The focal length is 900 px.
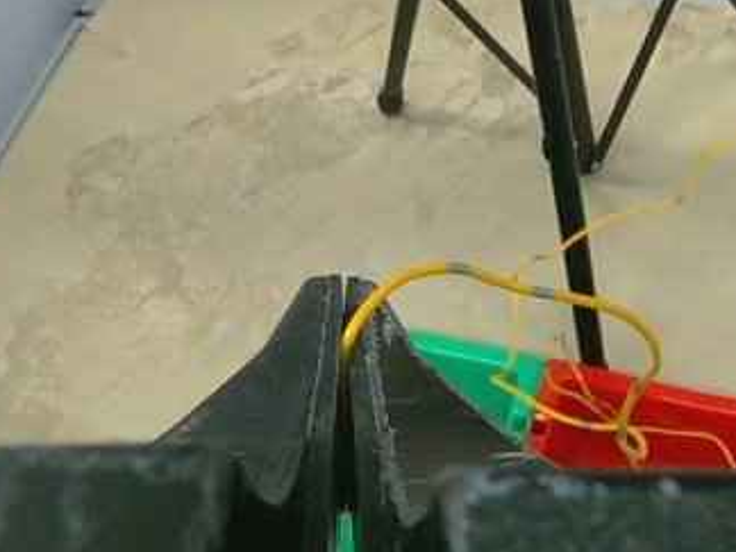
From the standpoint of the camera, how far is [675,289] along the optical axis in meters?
0.51

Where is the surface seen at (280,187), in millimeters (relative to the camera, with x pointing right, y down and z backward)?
(-62, -64, -634)

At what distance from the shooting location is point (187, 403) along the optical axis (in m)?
0.57

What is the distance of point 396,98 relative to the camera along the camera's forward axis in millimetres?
615

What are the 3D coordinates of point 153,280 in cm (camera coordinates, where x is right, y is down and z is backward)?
(-15.1, 0.3, -62.8)

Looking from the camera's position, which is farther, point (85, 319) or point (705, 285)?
point (85, 319)

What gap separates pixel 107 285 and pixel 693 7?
0.45 m

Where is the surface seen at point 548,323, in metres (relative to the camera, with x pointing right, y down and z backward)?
(0.104, 0.027, -0.525)

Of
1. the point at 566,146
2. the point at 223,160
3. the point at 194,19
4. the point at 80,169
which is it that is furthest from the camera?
the point at 194,19

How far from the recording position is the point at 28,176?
0.72 m

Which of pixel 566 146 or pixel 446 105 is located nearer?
pixel 566 146

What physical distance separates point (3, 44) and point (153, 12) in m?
0.15

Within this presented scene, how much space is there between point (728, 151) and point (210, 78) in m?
0.40

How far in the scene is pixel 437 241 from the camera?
1.884ft

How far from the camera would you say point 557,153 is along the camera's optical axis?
401 millimetres

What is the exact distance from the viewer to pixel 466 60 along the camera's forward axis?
2.095 ft

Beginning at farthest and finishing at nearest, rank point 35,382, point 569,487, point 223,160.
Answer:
1. point 223,160
2. point 35,382
3. point 569,487

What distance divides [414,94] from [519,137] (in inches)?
3.53

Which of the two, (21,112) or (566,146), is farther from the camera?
(21,112)

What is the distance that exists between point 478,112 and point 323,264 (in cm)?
15.1

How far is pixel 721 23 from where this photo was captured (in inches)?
23.14

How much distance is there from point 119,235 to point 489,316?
0.945 ft

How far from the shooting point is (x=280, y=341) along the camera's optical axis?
112 millimetres
